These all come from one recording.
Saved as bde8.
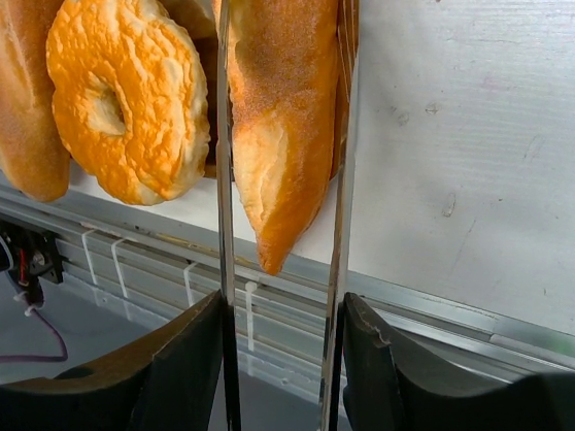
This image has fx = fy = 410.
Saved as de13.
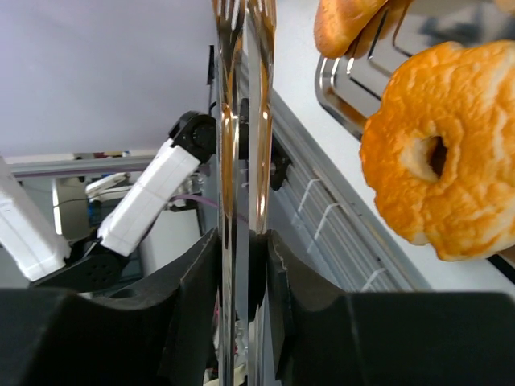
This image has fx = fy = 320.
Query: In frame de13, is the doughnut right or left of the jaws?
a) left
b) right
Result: b
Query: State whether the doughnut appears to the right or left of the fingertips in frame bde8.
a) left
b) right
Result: a
